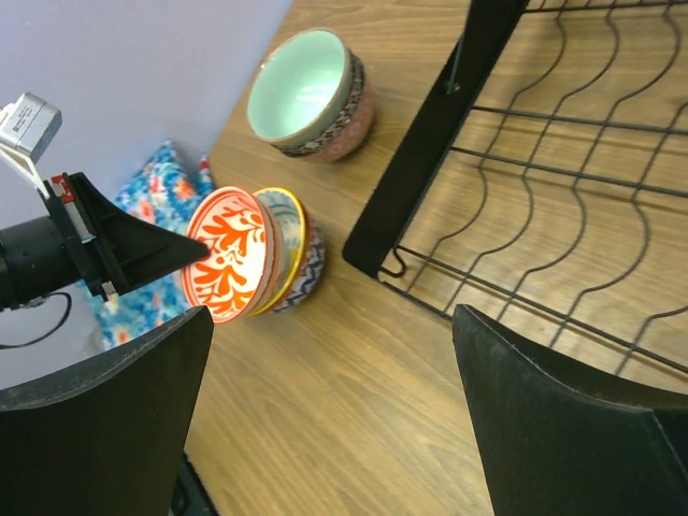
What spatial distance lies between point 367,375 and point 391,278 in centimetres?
8.3

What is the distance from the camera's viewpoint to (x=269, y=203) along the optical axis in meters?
0.40

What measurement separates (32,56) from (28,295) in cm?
37.3

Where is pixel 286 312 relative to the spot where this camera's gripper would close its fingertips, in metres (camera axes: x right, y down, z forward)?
(-0.055, 0.033, 0.281)

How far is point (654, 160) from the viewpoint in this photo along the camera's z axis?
26.7cm

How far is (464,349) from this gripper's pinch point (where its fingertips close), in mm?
47

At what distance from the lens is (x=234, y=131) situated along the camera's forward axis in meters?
0.62

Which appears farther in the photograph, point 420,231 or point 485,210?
point 420,231

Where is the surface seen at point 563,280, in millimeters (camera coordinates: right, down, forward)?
(143, 13, 277)

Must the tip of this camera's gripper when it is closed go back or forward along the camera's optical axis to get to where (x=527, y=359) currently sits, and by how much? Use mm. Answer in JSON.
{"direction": "back", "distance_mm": 56}

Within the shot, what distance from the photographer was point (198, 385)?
0.445 ft

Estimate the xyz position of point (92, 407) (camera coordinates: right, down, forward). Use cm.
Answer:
(-5.0, 2.9, 8.2)

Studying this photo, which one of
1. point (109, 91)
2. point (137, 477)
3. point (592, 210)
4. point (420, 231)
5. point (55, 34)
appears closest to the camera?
point (137, 477)

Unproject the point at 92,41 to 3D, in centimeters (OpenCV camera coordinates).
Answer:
(-32.9, -28.4, 54.0)

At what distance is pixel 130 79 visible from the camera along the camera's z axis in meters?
0.58

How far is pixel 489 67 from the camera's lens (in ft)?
1.08

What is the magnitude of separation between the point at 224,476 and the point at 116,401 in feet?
1.23

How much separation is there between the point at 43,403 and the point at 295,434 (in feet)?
1.08

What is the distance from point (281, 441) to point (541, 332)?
243 mm

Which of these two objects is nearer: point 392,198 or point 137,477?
point 137,477

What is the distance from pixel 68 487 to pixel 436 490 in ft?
0.86

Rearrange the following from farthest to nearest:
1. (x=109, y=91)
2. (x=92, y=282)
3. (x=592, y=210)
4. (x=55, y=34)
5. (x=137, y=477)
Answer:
(x=109, y=91) → (x=55, y=34) → (x=92, y=282) → (x=592, y=210) → (x=137, y=477)

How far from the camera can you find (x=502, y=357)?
0.330 ft

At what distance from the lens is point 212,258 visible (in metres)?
0.38

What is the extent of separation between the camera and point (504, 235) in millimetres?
313

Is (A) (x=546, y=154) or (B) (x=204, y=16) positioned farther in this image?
(B) (x=204, y=16)

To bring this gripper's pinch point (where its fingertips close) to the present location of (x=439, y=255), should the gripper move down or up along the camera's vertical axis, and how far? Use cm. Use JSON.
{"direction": "up", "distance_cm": 2.4}
